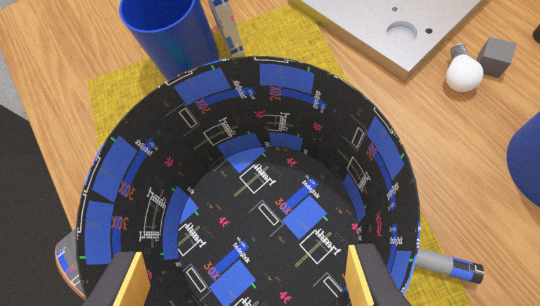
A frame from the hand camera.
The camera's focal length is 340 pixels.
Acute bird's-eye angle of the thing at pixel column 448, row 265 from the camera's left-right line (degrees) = 17
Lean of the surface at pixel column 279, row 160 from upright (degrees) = 90
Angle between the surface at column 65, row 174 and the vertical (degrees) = 90
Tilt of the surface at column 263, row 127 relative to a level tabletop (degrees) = 80
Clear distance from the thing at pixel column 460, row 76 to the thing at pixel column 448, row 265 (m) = 0.186
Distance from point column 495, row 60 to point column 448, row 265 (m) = 0.236
